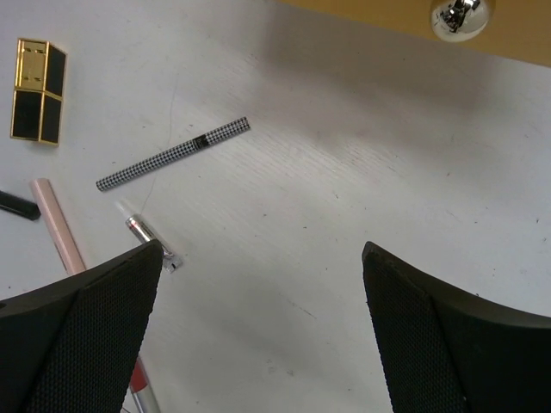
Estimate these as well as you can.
From the camera's view, which way, right or left, would the gripper need to slide to meet the silver knob?
a: right
b: left
a
Would packing the silver knob away shrink the tally of items right of the gripper in the camera's view?
a: no
b: yes
b
